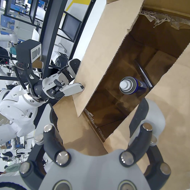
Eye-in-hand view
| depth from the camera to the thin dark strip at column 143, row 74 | 26 cm |
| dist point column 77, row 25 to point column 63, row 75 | 171 cm |
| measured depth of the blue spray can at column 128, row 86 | 19 cm |
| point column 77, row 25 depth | 150 cm |
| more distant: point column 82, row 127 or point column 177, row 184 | point column 82, row 127 |
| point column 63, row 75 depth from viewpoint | 27 cm |
